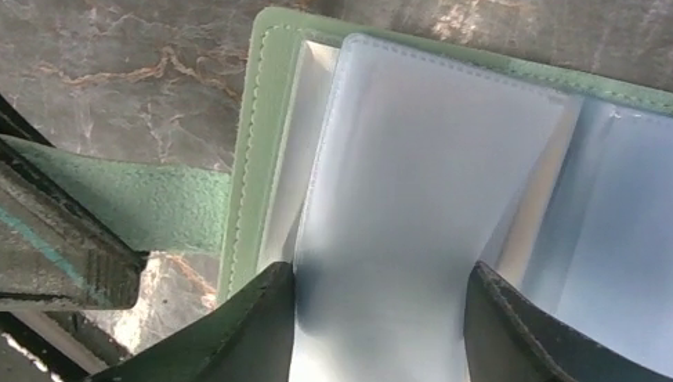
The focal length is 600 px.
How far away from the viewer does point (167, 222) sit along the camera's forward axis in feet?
0.467

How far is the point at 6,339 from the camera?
26.5cm

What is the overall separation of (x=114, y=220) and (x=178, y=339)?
5.1cm

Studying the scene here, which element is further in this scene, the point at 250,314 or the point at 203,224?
the point at 203,224

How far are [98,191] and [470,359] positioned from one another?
3.57 inches

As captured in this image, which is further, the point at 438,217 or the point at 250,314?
the point at 438,217

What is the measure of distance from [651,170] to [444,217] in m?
0.050

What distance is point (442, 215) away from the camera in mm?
132

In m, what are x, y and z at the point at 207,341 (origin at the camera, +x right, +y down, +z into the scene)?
(-0.020, 0.024, 0.095)

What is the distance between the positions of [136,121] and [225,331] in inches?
5.23

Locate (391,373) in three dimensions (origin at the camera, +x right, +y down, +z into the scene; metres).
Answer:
(0.014, 0.044, 0.143)

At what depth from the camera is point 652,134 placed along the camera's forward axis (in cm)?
13.1

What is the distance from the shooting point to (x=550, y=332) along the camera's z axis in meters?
0.092

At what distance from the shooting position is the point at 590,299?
14.4 centimetres

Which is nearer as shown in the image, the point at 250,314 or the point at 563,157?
the point at 250,314

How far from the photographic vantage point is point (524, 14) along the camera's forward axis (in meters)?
0.148

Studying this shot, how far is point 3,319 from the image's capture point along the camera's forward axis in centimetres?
27.0

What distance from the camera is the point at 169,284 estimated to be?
219 millimetres

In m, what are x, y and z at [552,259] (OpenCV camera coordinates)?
(0.054, 0.017, 0.145)

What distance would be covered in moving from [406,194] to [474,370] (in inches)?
1.61

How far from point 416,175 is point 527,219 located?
0.029 meters
